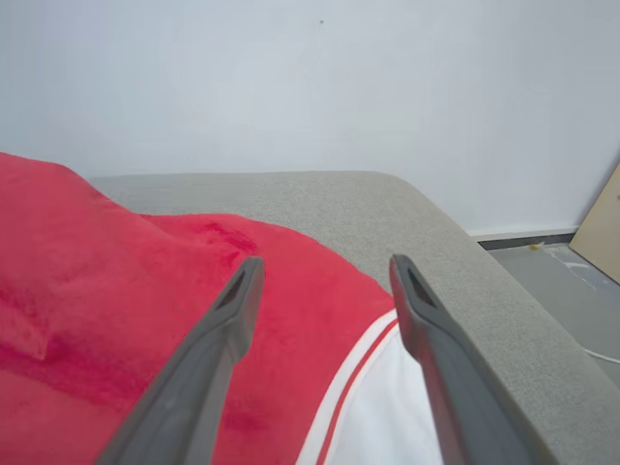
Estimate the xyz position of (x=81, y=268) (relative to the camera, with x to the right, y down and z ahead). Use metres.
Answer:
(-0.147, 0.023, 0.213)

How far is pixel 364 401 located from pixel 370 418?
0.035 feet

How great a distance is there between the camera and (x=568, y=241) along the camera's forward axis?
100.4 cm

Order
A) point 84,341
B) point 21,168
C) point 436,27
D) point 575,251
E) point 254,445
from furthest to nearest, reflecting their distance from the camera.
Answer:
point 575,251, point 436,27, point 21,168, point 84,341, point 254,445

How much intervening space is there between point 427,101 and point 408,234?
0.445 meters

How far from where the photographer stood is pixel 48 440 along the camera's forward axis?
156mm

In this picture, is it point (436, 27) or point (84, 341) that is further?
point (436, 27)

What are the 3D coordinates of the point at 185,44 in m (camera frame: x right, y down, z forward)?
(-0.205, -0.311, 0.559)

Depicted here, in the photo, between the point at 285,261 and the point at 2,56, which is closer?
the point at 285,261

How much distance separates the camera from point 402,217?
405 millimetres

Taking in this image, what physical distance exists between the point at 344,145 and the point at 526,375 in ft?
1.866

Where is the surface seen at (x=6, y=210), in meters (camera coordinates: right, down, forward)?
(-0.207, -0.015, 0.227)

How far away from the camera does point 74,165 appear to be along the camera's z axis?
2.000 ft

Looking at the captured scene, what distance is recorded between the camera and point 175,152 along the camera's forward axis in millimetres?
638

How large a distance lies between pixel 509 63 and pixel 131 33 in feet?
2.409

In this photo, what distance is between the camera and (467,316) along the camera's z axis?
0.869ft

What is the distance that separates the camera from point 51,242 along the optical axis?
8.56 inches

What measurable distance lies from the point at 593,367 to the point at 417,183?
0.591 meters

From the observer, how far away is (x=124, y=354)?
0.189 meters

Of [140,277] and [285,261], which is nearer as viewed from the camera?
[140,277]

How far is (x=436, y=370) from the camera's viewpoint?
0.067 metres

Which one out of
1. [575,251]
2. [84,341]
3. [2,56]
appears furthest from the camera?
[575,251]

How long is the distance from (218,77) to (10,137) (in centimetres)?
36.8
